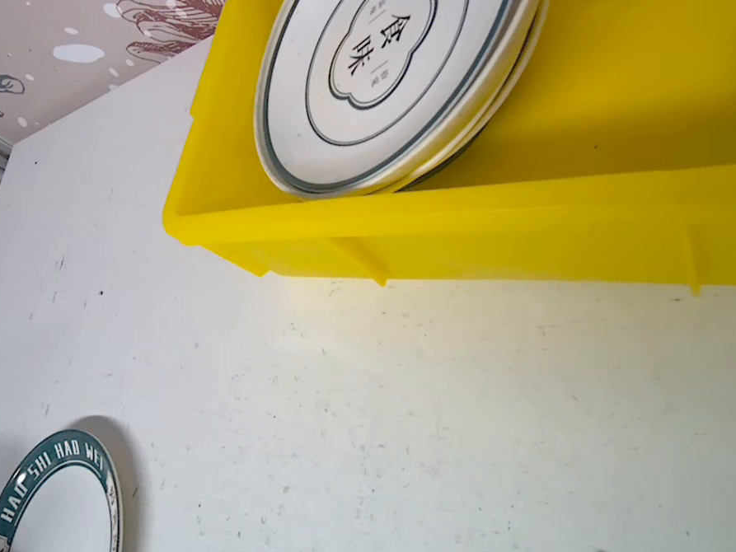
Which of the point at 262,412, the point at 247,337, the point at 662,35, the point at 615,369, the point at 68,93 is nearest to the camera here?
the point at 615,369

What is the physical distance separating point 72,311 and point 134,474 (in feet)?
0.648

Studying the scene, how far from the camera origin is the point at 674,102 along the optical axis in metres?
0.286

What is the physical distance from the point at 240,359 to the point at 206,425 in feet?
0.157

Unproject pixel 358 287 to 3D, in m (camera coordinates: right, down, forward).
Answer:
(-0.008, 0.006, 0.349)

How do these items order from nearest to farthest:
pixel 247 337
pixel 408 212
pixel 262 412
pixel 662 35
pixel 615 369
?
pixel 408 212
pixel 615 369
pixel 662 35
pixel 262 412
pixel 247 337

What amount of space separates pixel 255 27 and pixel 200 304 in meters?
0.193

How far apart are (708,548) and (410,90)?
223mm

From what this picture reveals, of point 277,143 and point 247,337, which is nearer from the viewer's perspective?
point 277,143

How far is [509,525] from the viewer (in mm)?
258

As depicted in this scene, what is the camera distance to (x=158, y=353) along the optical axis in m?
0.424

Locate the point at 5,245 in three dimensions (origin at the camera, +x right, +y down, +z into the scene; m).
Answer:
(-0.454, -0.035, 0.650)

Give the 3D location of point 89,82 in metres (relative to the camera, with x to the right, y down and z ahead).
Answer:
(-0.348, -0.225, 0.658)

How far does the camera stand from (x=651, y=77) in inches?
11.64

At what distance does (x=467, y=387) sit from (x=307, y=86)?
7.73 inches

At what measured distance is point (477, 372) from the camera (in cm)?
29.2

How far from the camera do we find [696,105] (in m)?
0.279

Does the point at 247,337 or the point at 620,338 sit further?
the point at 247,337

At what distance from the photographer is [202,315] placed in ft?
1.358

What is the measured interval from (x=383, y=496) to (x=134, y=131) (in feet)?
1.505

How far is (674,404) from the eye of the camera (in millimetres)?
245

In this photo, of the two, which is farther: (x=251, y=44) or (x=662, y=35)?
(x=251, y=44)

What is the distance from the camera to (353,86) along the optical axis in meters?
0.321
